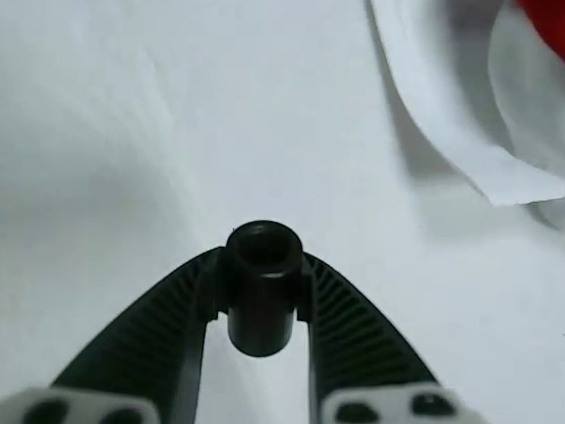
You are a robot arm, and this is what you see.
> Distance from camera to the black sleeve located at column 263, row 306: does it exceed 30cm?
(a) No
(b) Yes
a
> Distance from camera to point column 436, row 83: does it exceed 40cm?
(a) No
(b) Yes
a
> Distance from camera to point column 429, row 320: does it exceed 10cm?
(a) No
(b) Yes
b
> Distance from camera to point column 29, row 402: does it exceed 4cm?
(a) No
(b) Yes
b
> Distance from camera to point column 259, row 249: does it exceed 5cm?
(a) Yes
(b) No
a
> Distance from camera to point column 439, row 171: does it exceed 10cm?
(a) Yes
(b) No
a
